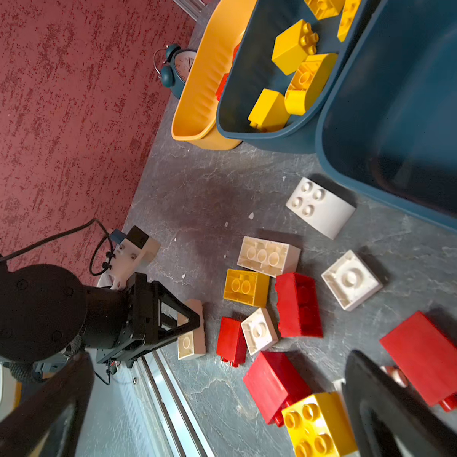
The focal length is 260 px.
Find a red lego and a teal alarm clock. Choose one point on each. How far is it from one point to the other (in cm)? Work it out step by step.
Red lego: at (438, 370), depth ≈ 14.4 cm
Teal alarm clock: at (174, 72), depth ≈ 50.6 cm
Gap in the image plane ≈ 40.9 cm
Depth gap = 50.6 − 14.4 = 36.2 cm
Total distance = √(gap in the image plane² + depth gap²) = √(40.9² + 36.2²) = 54.6 cm
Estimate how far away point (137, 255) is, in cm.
32.9
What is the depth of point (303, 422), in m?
0.17
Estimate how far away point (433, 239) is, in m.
0.17
